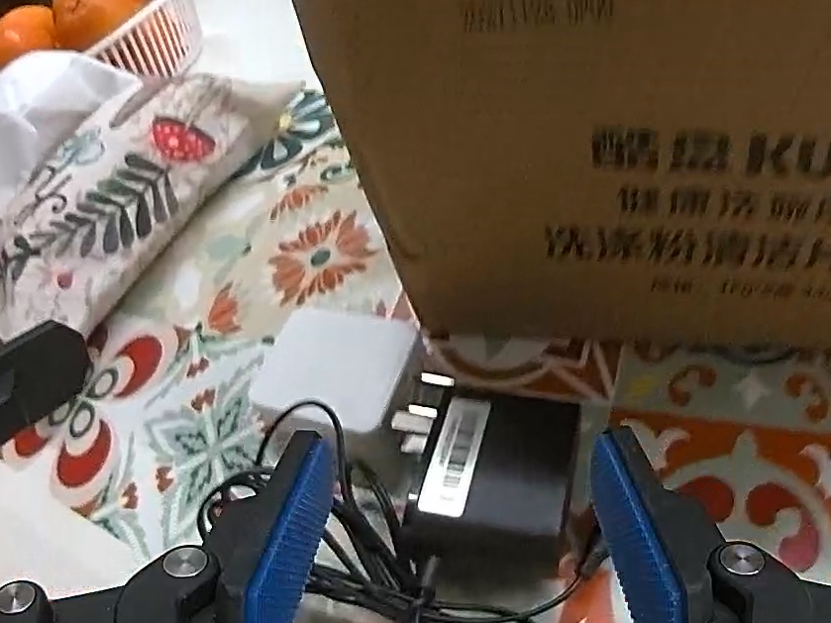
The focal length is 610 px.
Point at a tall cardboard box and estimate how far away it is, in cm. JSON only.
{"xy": [645, 75], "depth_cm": 12.5}
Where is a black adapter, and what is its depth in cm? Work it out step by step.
Position in the image: (490, 495)
Edges: (421, 473), (569, 493)
Size in the image = √((569 - 421)² + (493 - 473)²) = 149 px
Real size ≈ 3.9 cm
Distance = focal length · real size / size in the image = 610 · 3.9 / 149 = 16.0 cm
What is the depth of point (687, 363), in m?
0.198
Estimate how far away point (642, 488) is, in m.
0.090
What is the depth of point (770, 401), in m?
0.180
